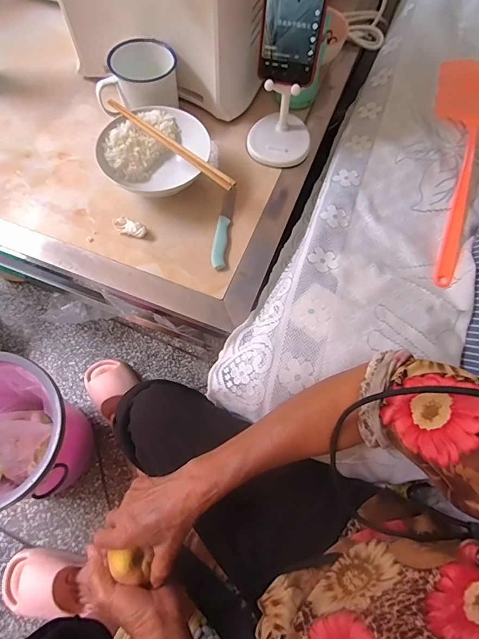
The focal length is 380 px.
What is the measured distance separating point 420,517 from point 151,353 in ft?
2.445

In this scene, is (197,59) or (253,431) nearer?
(253,431)

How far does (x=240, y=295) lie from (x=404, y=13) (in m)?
0.634

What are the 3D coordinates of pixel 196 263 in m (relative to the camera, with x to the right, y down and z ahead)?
(-0.059, -0.077, 0.518)

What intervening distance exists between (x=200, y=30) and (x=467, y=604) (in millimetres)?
657

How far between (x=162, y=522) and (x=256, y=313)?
266mm

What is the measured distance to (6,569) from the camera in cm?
79.2

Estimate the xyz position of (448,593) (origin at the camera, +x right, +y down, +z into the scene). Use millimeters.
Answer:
(136, 179, 246)

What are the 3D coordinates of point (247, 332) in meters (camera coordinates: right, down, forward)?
(0.011, 0.016, 0.478)

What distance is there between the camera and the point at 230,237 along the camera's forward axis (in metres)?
0.533

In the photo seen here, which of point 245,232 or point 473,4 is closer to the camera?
point 245,232

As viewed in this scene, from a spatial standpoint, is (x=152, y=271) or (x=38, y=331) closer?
(x=152, y=271)

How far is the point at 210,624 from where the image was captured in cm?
45.4

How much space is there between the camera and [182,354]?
1.016m

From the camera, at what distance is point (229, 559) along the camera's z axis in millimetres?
448

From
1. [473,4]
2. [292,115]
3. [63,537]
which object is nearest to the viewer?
[292,115]

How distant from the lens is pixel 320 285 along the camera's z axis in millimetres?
475

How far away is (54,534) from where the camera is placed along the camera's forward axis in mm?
835

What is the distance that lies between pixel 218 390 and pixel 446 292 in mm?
321

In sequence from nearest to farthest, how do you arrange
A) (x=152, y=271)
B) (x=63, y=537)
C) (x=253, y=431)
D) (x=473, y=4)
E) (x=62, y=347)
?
(x=253, y=431) < (x=152, y=271) < (x=473, y=4) < (x=63, y=537) < (x=62, y=347)

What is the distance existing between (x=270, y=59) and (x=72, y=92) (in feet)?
1.177

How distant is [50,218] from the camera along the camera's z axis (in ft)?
1.765

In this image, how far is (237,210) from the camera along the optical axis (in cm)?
55.5
